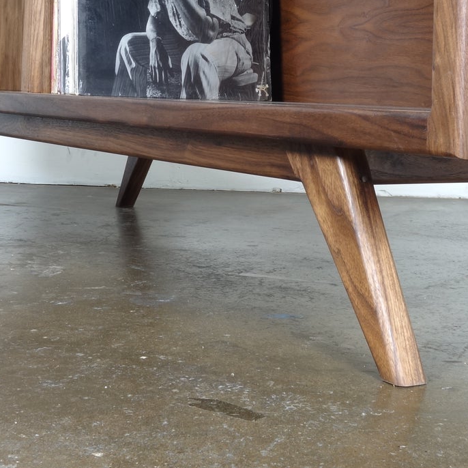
Q1. Please identify which of point (96, 60) and the tapered wooden leg @ (360, 257) is nearest the camera.
A1. tapered wooden leg @ (360, 257)

Q2. Report the depth value at point (111, 26). (Unit: m) Leave out the unit.
A2. 1.62

Q3. Tell me the distance from the viewpoint to point (174, 33). (Unit: m) Leave out the unit.
A3. 1.67

